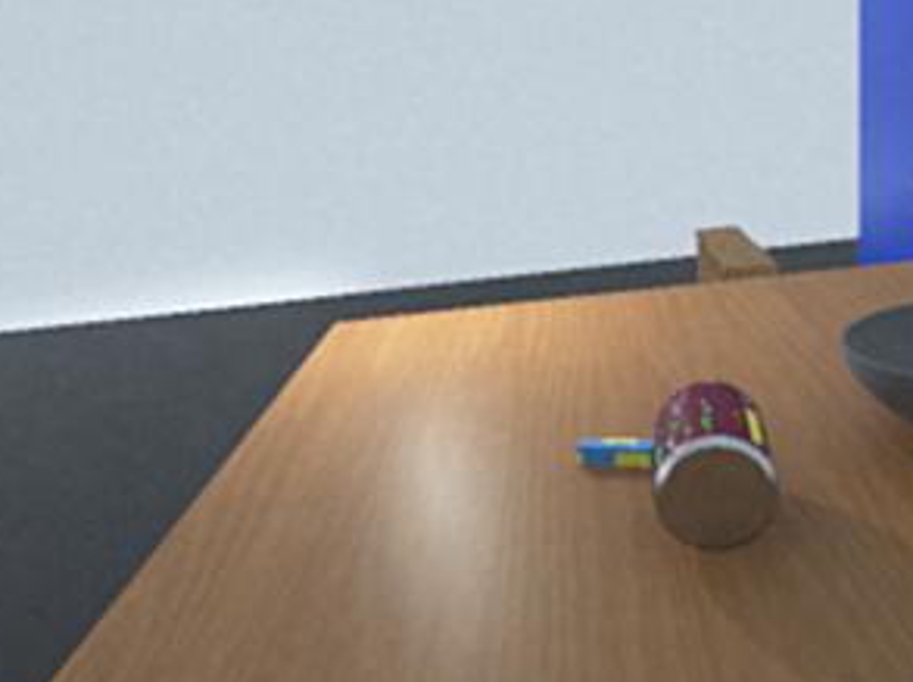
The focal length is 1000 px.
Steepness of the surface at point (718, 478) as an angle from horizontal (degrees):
90
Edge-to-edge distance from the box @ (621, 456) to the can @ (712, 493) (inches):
1
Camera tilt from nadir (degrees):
75
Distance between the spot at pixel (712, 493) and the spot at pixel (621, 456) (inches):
6
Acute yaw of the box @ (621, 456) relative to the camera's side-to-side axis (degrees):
24
